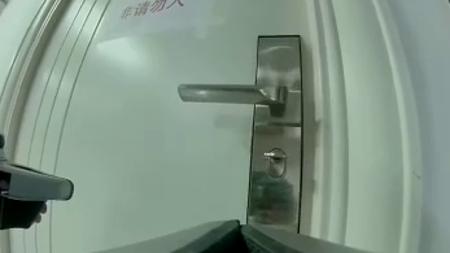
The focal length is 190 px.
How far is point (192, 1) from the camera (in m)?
0.37
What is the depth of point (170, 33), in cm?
35.4
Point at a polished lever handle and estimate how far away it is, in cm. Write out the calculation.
Position in the image: (223, 94)
Edges: (178, 91), (285, 96)
Size in the image = sqrt((285 - 178)^2 + (96 - 91)^2) = 107 px
True size ≈ 12.8 cm
Depth = focal length * true size / size in the image = 190 * 12.8 / 107 = 22.7 cm
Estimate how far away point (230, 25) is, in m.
0.34
